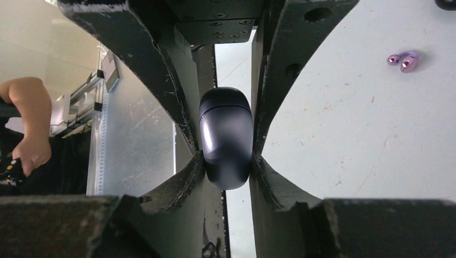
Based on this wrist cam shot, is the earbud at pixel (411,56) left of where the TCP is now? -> no
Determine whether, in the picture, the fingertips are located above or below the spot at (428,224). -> above
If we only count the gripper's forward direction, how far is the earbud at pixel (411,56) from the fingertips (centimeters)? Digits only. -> 14.5
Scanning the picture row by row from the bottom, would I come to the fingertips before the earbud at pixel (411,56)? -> yes
